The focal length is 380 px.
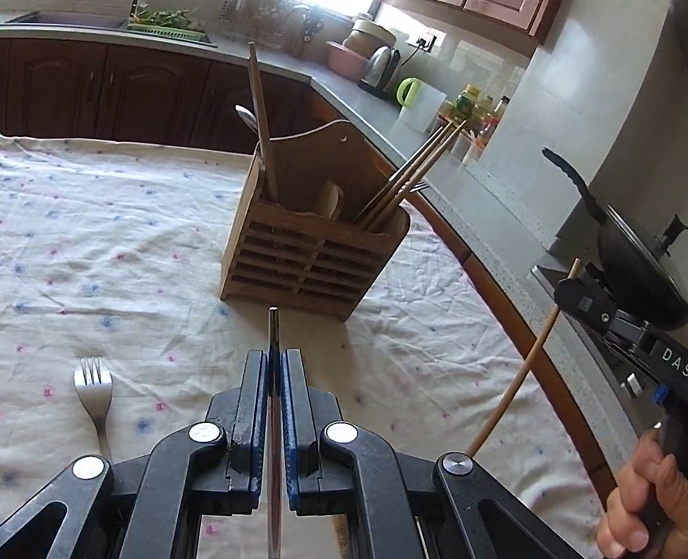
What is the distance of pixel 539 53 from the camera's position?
0.81 metres

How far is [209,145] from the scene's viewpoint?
4.119 ft

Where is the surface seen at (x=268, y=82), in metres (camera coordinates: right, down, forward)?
(-0.240, -0.686, 1.167)

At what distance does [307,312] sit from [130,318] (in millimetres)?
182

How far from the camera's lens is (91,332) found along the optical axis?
0.835 ft

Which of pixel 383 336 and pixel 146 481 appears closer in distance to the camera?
pixel 146 481

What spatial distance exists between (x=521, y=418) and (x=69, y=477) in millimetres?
497

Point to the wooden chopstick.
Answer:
(518, 382)

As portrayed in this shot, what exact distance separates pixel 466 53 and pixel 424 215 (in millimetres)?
1004

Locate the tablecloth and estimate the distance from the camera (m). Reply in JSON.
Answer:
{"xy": [44, 261], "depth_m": 0.271}

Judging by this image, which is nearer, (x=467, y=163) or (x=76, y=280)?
(x=76, y=280)

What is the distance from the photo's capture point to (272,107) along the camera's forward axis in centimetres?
124.2

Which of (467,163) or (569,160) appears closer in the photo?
(569,160)

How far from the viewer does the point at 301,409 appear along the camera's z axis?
0.286ft

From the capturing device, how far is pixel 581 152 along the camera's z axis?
75.3 centimetres

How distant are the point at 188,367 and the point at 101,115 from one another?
115.6 centimetres

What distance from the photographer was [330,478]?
71mm

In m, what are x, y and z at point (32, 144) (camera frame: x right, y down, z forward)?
(-0.424, -0.190, 0.366)

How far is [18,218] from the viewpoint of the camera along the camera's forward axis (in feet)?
0.93
